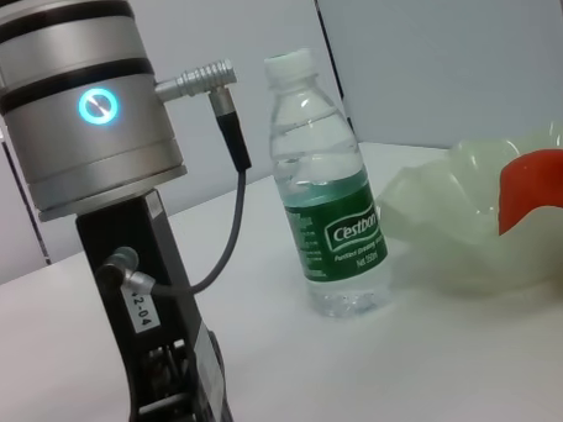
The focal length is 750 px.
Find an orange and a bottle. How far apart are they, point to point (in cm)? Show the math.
Orange: pixel (538, 183), depth: about 47.3 cm
Bottle: pixel (327, 201), depth: about 47.6 cm
Gap across the image: about 13.4 cm
Depth gap = 47.6 - 47.3 = 0.3 cm
Distance = sqrt(gap across the image^2 + depth gap^2) = sqrt(13.4^2 + 0.3^2) = 13.4 cm
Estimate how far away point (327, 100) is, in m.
0.495
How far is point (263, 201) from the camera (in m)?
0.844
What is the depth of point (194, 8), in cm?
90.8
